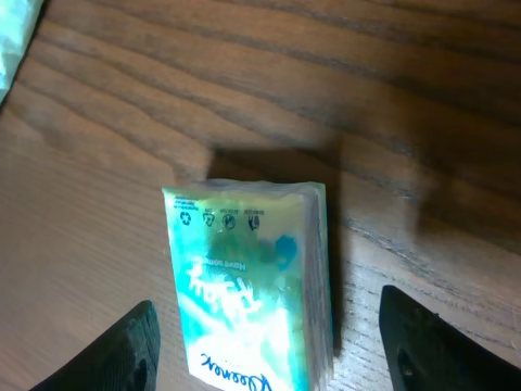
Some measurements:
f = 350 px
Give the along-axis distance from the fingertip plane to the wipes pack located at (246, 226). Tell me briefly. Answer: Approximately 1.7 cm.
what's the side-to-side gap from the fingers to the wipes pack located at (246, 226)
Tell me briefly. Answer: About 0.3 cm to the left.
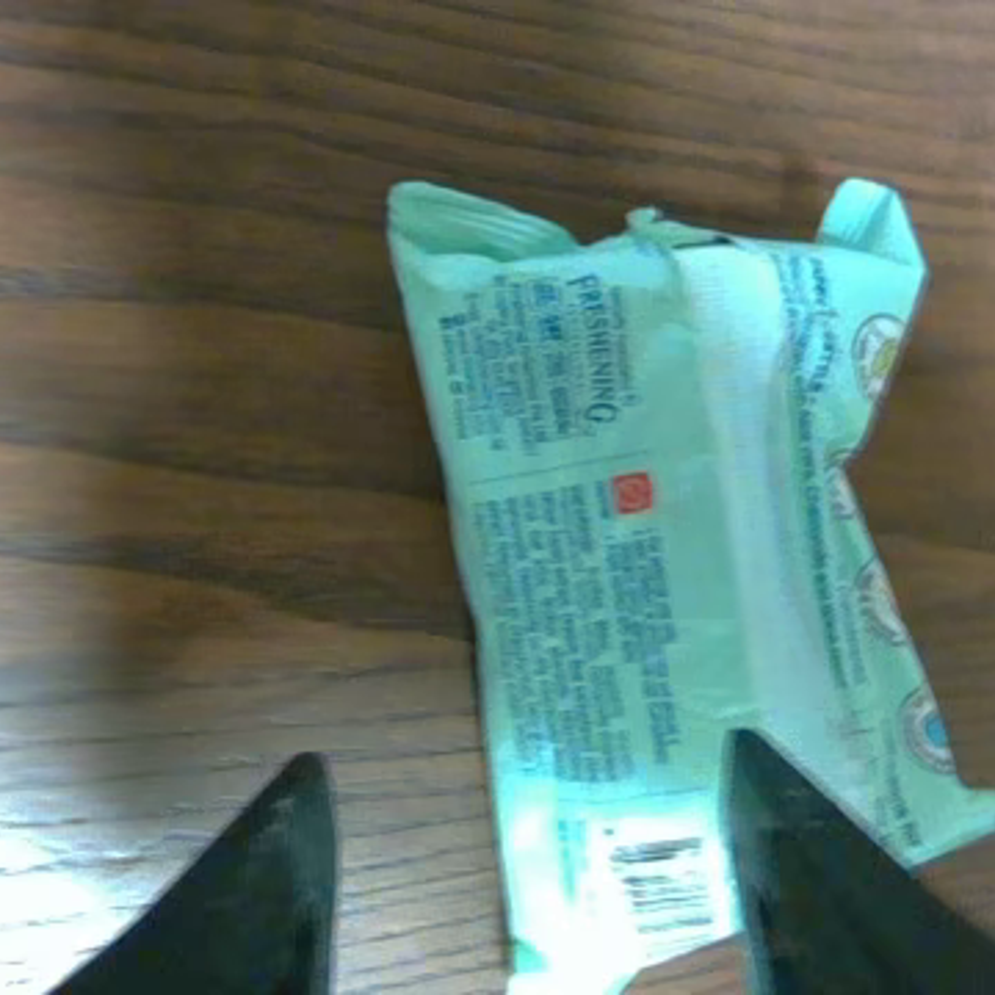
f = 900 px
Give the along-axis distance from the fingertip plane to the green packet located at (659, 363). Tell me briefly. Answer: Approximately 3.9 cm.
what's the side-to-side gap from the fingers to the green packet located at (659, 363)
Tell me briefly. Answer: About 1.9 cm to the right.
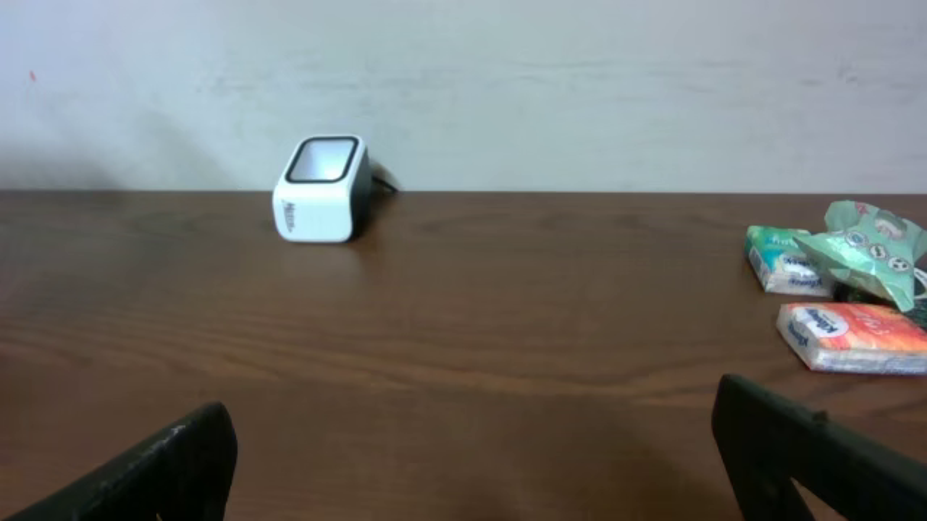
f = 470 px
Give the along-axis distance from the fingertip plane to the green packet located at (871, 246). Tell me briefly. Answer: Approximately 24.5 cm.
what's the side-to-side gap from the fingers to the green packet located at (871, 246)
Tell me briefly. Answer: About 30.1 cm to the right.
